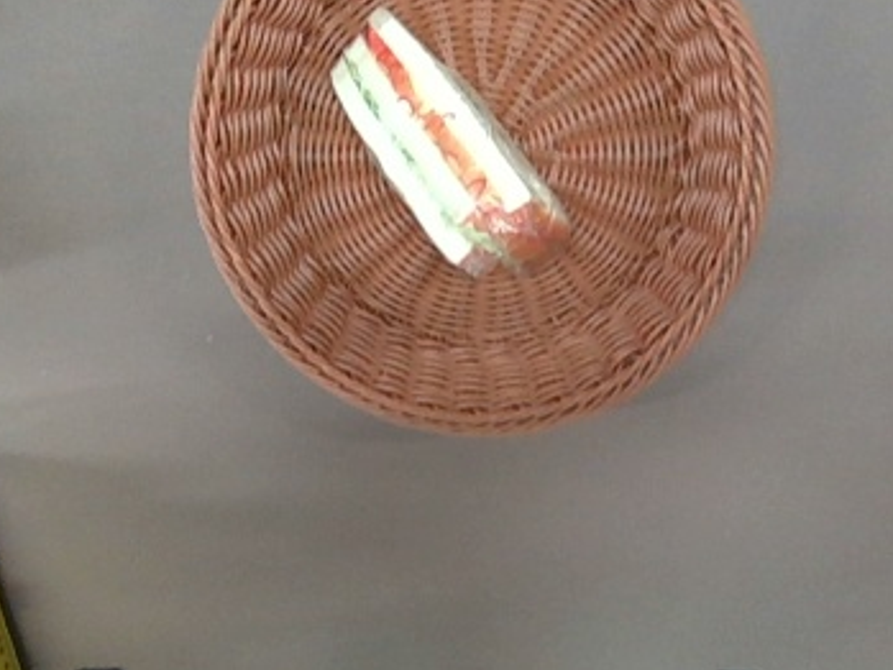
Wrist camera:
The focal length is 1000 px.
the sandwich grip opening (centimetres): 5.6
the sandwich distance from lens (centimetres): 45.1
